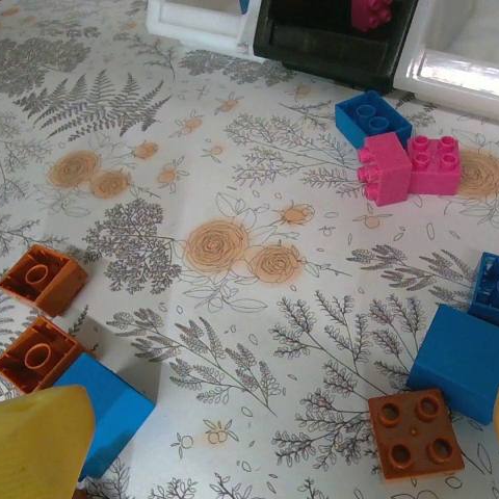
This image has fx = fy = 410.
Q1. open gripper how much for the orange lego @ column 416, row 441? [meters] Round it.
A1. 0.03 m.

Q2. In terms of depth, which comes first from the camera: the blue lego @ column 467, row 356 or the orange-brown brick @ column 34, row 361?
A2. The blue lego.

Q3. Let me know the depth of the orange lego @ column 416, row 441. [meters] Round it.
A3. 0.16 m.

